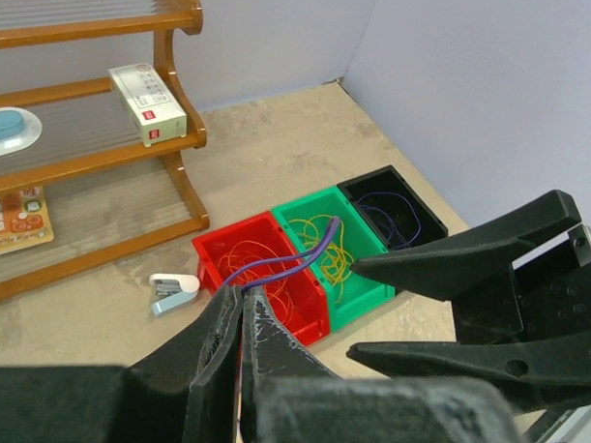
How far into the scene is the spot at pixel (533, 300), counting from the camera, in inches? Just the number. -> 8.9
Does the red bin at (313, 321) sit beyond the 40 in mark from the camera? (Y/N) -> N
Is the spot at pixel (70, 10) or is the green bin at (362, 302) the farther one from the camera? -> green bin at (362, 302)
camera distance: the black bin at (391, 176) less than the spot at pixel (92, 274)? (Y/N) -> N
